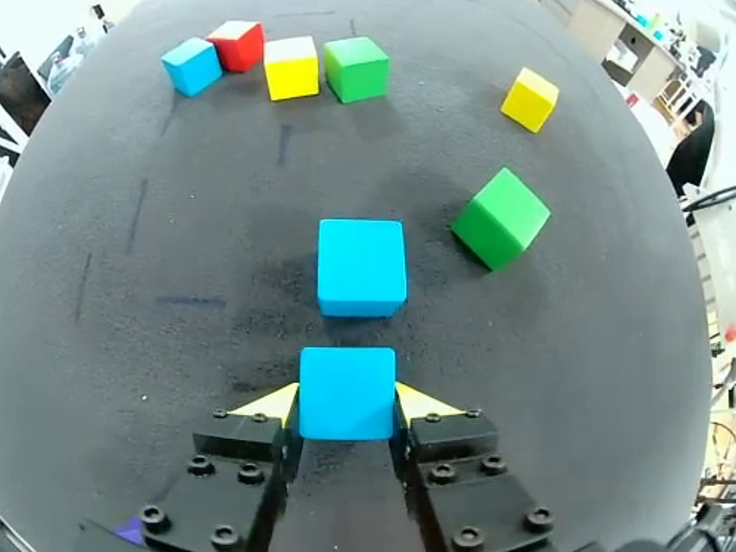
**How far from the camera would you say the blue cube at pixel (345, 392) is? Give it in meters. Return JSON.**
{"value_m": 0.093}

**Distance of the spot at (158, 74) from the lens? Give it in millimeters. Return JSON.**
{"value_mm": 172}

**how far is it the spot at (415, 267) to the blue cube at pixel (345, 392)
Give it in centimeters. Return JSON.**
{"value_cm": 6.8}

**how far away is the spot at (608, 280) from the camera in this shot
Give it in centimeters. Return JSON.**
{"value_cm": 14.9}

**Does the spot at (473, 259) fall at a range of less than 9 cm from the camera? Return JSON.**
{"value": false}

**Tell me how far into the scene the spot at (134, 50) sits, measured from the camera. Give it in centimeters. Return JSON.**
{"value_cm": 18.7}

